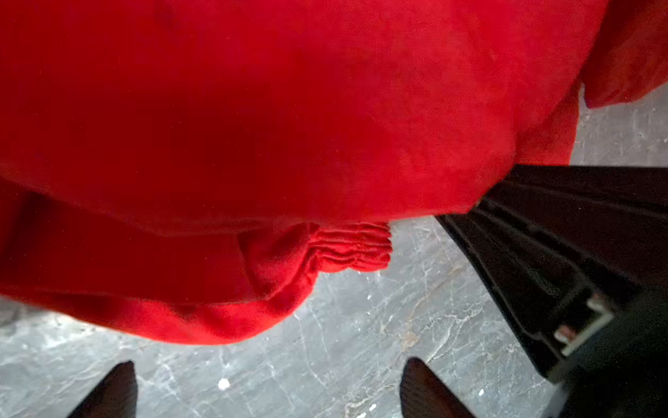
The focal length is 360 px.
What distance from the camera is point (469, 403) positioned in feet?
0.885

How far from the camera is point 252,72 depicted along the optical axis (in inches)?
3.52

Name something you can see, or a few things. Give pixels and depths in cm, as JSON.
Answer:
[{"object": "gathered waistband", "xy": [352, 244], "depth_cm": 14.2}]

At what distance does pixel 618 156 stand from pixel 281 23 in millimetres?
285

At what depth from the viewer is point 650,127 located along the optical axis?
30.2 cm

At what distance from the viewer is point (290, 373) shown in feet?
0.552

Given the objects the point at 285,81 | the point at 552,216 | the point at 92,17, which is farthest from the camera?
the point at 552,216

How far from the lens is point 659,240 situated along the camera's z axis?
0.363ft

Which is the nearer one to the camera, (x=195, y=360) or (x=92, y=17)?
(x=92, y=17)

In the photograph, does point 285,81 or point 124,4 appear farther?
point 285,81

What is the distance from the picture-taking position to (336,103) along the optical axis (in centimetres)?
10.2

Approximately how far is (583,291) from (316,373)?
11.0 cm

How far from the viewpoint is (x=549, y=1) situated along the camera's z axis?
12.5 cm

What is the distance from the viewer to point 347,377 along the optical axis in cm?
19.2

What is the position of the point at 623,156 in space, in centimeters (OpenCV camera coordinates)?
(19.8, -3.7, 29.1)

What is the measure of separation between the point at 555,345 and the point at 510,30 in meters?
0.096

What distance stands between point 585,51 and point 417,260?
0.344 feet

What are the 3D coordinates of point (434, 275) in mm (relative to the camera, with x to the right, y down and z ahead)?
(50, 32, 207)
